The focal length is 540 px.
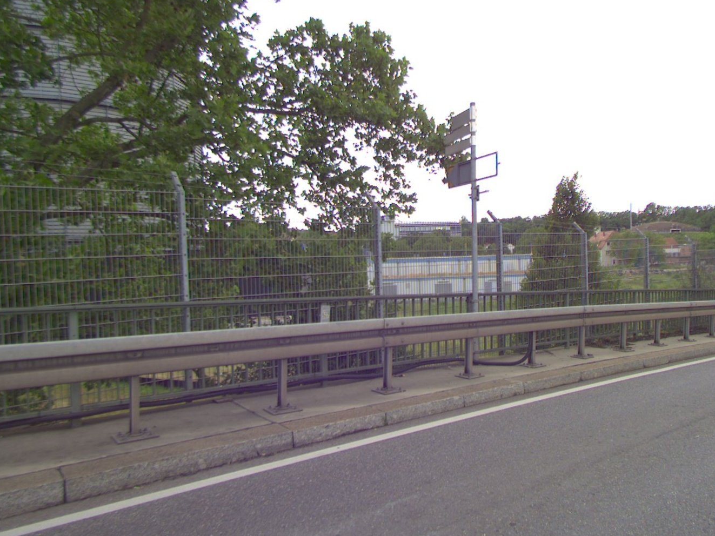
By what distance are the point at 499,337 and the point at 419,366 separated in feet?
72.7

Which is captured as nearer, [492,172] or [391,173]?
[492,172]

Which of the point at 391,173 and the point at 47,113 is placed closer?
the point at 47,113

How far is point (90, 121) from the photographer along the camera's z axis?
8.16 m

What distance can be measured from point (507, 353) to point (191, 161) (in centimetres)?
592

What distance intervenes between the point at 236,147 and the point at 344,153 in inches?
102

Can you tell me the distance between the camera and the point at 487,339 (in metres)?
8.07

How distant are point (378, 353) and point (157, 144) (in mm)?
4336

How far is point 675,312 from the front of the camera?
32.6ft

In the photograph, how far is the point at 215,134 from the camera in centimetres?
781

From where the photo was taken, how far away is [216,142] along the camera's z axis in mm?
8096

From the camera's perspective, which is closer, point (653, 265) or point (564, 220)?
point (653, 265)

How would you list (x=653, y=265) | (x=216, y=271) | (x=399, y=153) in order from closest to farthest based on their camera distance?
(x=216, y=271)
(x=399, y=153)
(x=653, y=265)

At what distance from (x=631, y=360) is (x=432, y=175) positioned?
520 cm

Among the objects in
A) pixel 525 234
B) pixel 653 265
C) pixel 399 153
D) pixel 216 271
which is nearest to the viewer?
pixel 216 271

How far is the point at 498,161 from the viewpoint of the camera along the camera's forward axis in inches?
281

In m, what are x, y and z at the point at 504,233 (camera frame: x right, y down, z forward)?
(2.42, -0.54, 8.63)

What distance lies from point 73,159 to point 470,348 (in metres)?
5.93

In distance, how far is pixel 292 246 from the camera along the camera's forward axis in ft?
31.1

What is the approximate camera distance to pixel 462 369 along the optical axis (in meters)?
29.0

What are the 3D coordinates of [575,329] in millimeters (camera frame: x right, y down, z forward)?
(3886, 1057, 9274)

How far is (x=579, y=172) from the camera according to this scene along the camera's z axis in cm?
1367

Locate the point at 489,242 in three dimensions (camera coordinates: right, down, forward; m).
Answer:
(2.12, -0.38, 8.41)
